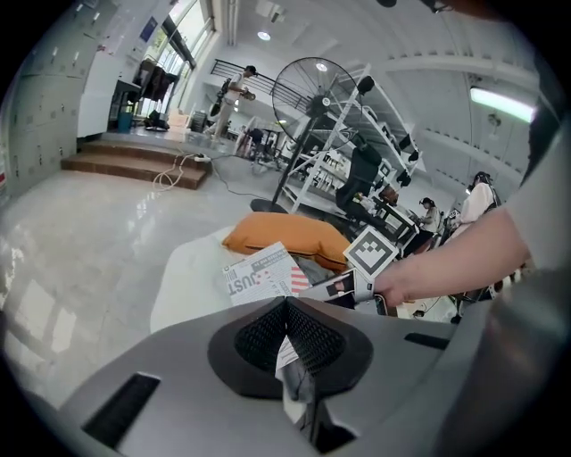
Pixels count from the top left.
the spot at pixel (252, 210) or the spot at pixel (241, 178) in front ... The spot at pixel (252, 210)
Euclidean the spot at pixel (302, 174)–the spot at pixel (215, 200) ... 1.47 m
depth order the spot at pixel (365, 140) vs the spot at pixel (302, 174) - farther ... The spot at pixel (302, 174)
